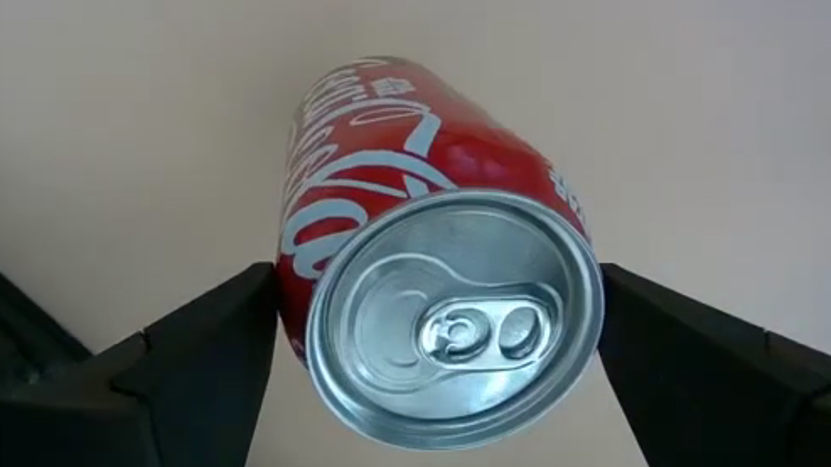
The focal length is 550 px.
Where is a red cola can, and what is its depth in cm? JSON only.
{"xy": [440, 270], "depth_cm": 9.1}
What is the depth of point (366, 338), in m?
0.092
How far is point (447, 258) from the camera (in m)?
0.090
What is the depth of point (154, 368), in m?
0.065
